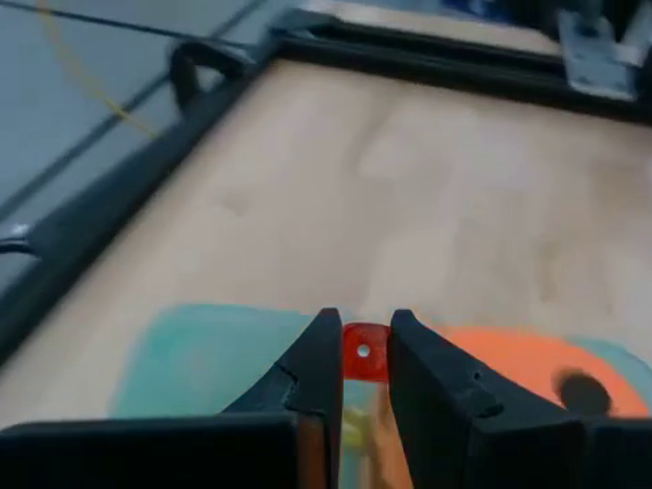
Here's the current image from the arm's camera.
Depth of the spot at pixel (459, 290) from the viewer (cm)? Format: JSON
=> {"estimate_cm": 24.3}
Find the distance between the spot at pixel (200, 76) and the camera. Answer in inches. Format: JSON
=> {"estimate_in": 14.5}
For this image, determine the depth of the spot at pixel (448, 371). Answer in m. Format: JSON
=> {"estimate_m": 0.073}
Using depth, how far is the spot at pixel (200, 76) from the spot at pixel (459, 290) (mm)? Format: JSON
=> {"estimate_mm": 275}
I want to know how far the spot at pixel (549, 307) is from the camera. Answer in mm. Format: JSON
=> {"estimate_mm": 236}
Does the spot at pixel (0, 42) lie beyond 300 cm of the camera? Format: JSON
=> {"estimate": false}
